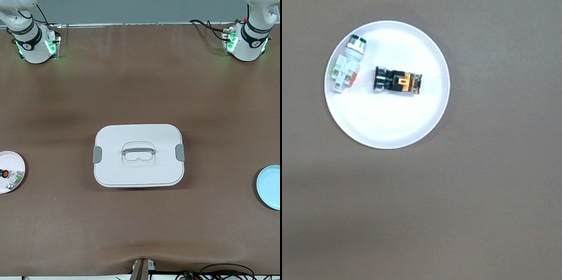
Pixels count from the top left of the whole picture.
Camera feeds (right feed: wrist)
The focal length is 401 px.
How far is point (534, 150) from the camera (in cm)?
61.5
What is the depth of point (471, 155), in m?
0.62
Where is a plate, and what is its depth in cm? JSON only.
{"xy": [397, 127], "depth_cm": 61.4}
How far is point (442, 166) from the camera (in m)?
0.62
